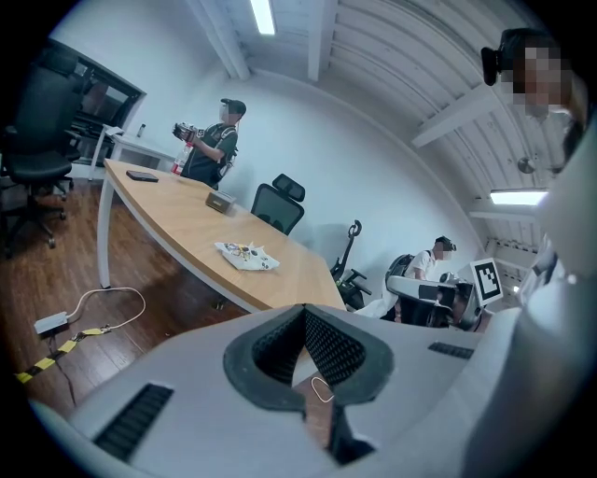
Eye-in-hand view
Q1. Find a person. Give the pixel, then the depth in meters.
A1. <216, 141>, 1.01 meters

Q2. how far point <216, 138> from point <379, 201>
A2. 2.05 meters

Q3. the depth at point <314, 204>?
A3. 1.82 meters

